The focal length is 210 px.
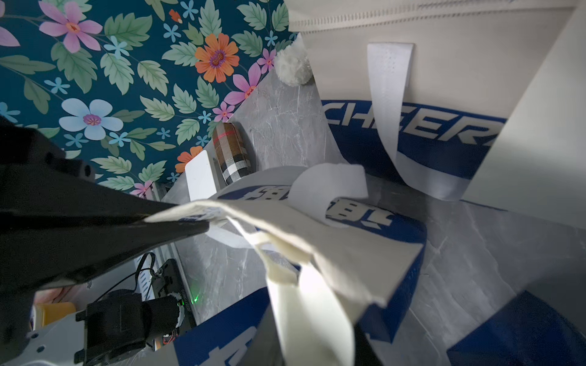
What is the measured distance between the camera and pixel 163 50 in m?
0.411

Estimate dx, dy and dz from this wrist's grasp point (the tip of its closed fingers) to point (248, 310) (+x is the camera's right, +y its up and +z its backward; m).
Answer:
(-0.062, -0.091, -0.141)

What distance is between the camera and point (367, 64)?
0.402 ft

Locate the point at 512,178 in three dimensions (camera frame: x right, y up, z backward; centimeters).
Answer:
(13.0, 0.0, -12.8)

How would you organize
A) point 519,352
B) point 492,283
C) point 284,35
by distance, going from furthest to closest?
point 284,35, point 492,283, point 519,352

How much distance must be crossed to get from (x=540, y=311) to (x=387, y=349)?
0.530 feet

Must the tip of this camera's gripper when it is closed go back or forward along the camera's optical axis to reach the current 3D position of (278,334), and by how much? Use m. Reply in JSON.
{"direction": "back", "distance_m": 0.028}

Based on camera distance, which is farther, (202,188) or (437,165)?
(202,188)

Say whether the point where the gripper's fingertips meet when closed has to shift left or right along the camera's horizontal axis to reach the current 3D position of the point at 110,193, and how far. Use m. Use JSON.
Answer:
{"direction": "left", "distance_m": 0.101}

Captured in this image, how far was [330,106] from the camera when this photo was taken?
0.164 meters

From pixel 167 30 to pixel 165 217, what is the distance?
0.445 m

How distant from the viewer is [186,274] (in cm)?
44.5

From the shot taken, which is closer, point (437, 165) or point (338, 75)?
point (338, 75)

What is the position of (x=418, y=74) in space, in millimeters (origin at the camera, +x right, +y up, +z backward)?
(66, 55, -117)

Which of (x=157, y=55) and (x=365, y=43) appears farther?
(x=157, y=55)

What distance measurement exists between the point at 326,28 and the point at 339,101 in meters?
0.050

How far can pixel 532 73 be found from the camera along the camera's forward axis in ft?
0.309

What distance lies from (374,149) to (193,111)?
48.7cm

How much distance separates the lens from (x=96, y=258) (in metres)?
0.096

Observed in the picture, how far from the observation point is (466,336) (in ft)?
0.783

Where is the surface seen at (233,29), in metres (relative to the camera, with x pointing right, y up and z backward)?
(-0.154, 0.308, -0.456)

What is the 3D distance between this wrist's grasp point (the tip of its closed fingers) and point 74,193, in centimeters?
11.8

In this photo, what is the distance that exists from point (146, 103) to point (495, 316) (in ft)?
2.211

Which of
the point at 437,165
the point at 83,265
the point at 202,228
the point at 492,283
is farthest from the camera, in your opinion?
the point at 492,283

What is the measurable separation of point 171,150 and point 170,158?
0.024m

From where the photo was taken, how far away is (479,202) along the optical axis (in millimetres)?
150

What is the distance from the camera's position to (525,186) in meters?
0.127
